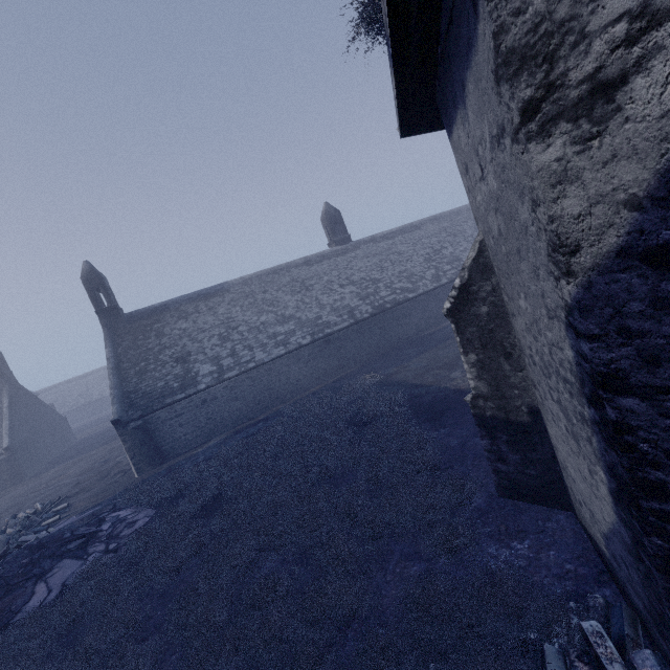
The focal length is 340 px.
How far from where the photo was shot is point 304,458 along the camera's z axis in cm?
1162

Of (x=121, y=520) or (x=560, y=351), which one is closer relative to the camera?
(x=560, y=351)

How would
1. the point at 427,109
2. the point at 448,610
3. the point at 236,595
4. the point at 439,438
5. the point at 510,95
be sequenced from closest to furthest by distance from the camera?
the point at 510,95
the point at 448,610
the point at 427,109
the point at 236,595
the point at 439,438

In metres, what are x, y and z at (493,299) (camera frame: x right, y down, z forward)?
(2.64, -0.58, 5.58)

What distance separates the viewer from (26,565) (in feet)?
34.6

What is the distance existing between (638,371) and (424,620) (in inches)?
179

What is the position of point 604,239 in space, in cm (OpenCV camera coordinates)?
(184, -65, 229)

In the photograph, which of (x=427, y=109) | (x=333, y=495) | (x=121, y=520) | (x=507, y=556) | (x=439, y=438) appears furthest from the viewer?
(x=121, y=520)

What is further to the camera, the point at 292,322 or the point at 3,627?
the point at 292,322

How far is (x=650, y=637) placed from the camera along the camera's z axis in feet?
12.3

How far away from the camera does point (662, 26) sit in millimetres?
1727

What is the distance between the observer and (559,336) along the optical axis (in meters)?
3.29

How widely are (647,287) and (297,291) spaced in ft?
78.6

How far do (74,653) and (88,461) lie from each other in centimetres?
2455

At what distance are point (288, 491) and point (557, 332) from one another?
8593 millimetres

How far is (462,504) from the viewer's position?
6.93 meters

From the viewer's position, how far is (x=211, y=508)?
1109 centimetres

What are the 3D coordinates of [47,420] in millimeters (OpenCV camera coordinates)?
(-31042, 9217, 36188)

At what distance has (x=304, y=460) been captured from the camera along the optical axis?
445 inches

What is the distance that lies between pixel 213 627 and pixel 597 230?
8.17 m

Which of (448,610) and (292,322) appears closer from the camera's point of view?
(448,610)

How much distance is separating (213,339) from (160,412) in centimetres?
547

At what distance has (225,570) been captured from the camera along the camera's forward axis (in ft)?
24.3
